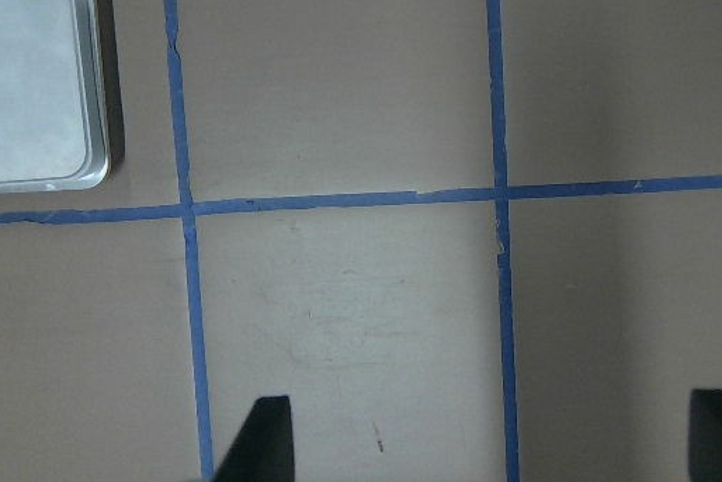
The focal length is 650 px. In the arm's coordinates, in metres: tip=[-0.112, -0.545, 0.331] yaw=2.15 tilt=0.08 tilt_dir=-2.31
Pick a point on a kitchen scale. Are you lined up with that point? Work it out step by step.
Kitchen scale: pixel (38, 59)
Spot straight below the gripper: (464, 234)
Error right in the picture ≈ -0.299 m
Error up in the picture ≈ 0.135 m
Picture right, in the arm's axes = (cos(yaw), sin(yaw)) = (cos(2.15), sin(2.15)) = (-0.547, 0.837)
Picture up, in the arm's axes = (-sin(yaw), cos(yaw)) = (-0.837, -0.547)
Move = error right * picture right + error up * picture up = -0.299 * (-0.547, 0.837) + 0.135 * (-0.837, -0.547) = (0.051, -0.324) m
New position = tip + move = (-0.112, -0.545) + (0.051, -0.324) = (-0.061, -0.869) m
Distance to move = sqrt(0.051^2 + (-0.324)^2) = 0.328 m
Lined up (within 0.02 m)? 0.328 >= 0.02, so no
